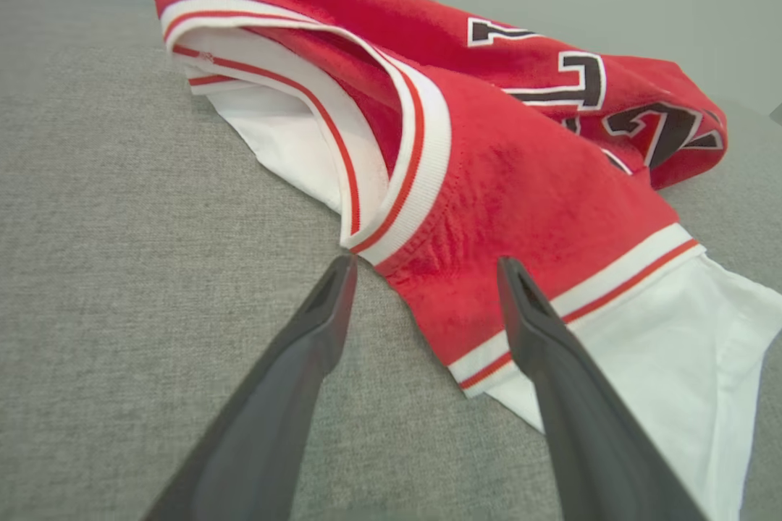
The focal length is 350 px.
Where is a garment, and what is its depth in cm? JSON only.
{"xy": [488, 142], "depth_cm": 13.1}
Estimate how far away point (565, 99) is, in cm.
15.8
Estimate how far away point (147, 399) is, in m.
0.110
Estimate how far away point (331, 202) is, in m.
0.164
